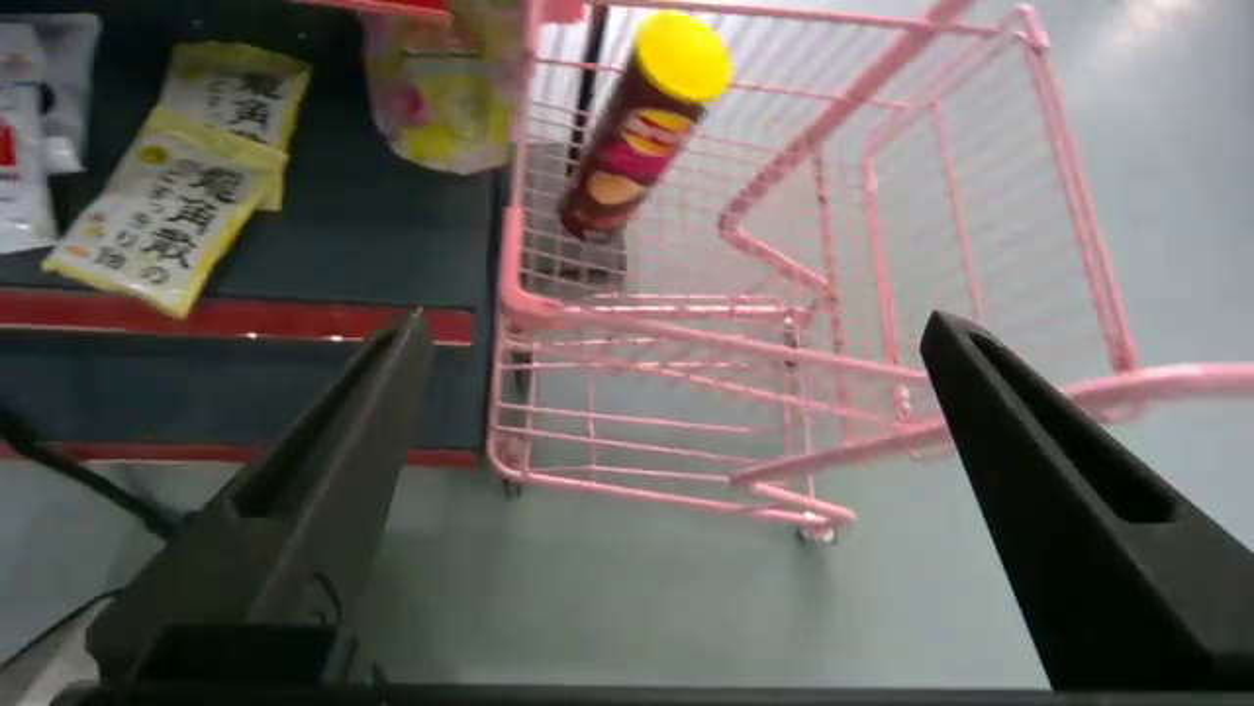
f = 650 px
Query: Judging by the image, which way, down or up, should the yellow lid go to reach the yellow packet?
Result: Down.
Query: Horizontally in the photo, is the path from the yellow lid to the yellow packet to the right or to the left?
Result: Left.
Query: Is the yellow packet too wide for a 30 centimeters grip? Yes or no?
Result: No.
